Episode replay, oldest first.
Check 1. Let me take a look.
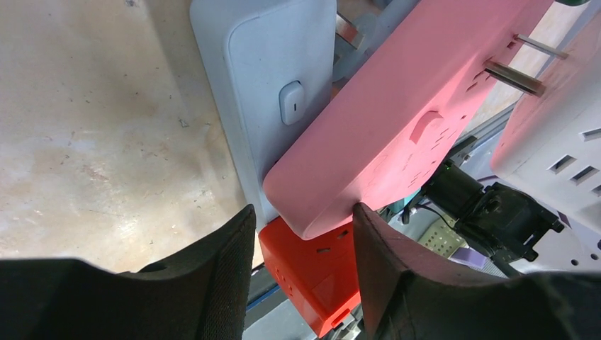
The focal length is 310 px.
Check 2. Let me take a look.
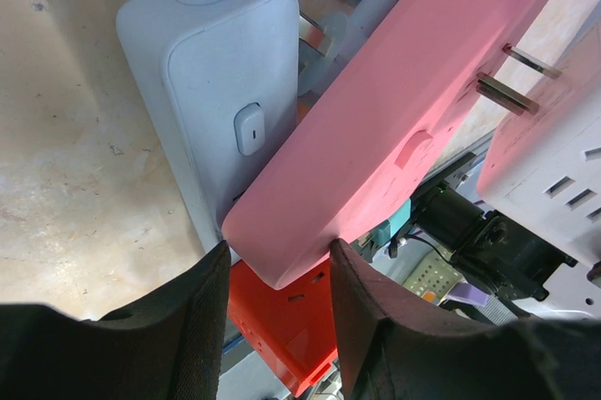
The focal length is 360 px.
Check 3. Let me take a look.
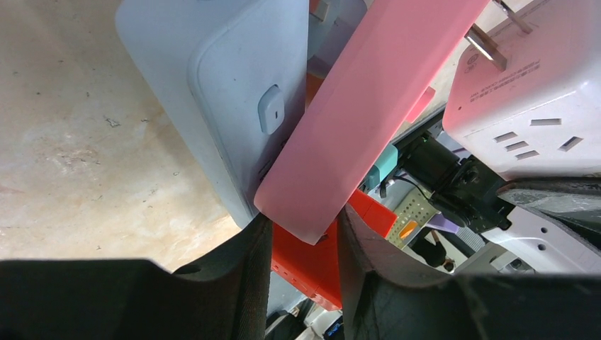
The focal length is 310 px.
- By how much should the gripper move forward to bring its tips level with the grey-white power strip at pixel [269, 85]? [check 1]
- 0.8 centimeters
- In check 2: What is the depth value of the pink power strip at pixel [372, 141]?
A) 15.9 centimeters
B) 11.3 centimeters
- B)
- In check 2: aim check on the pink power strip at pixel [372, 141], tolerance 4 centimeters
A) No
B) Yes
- A)
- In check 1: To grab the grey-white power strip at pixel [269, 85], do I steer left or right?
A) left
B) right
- A)
